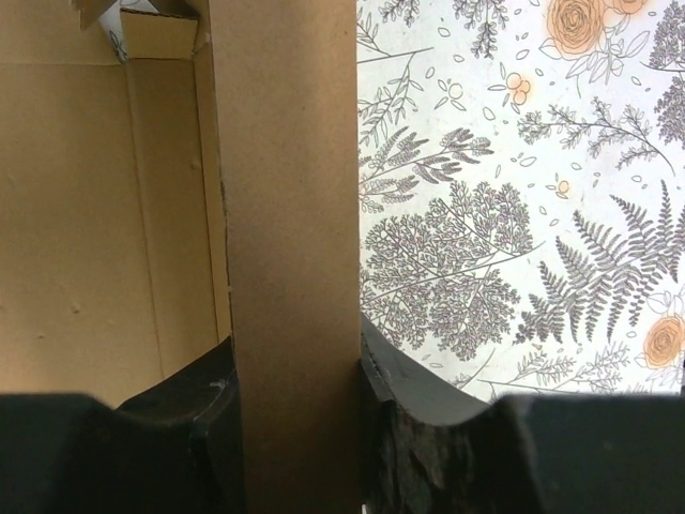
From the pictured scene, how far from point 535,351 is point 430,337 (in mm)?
83

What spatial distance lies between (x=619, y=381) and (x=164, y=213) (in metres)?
0.332

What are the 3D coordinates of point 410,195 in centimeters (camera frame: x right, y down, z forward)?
(3.6, -3.3, 24.9)

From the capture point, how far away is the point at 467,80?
0.812 ft

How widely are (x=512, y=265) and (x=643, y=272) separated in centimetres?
11.4

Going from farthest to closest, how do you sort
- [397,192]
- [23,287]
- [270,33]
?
[397,192] → [23,287] → [270,33]

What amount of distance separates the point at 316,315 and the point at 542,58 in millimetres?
237

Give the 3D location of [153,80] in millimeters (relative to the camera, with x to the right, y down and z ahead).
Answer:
(-80, -74, 190)

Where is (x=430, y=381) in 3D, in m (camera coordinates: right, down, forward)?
(0.016, 0.023, 0.088)

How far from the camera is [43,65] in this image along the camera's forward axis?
17.4 centimetres

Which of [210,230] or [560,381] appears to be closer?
[210,230]

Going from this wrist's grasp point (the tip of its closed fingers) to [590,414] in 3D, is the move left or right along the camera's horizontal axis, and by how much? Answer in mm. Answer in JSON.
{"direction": "right", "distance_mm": 29}

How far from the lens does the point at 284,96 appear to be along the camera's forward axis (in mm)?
83

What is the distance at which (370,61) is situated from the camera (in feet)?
0.740

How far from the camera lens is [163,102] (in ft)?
0.634

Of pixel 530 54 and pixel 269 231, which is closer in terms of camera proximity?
pixel 269 231

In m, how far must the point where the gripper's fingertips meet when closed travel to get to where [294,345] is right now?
0.055

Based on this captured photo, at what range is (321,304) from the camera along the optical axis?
94 mm

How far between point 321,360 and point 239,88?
0.181 feet

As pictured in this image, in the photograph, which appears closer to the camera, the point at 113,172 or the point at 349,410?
the point at 349,410

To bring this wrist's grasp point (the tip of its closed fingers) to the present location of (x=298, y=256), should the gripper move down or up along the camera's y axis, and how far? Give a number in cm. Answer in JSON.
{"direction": "up", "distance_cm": 2.0}

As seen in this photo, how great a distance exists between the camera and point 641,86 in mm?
292

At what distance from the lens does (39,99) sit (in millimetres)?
176

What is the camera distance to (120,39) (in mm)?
181

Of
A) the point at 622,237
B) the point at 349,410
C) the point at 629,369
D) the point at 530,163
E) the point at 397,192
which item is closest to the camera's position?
the point at 349,410

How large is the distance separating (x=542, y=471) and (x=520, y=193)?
0.266 meters

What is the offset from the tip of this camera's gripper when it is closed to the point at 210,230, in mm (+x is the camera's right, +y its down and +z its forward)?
(-50, -32, 62)
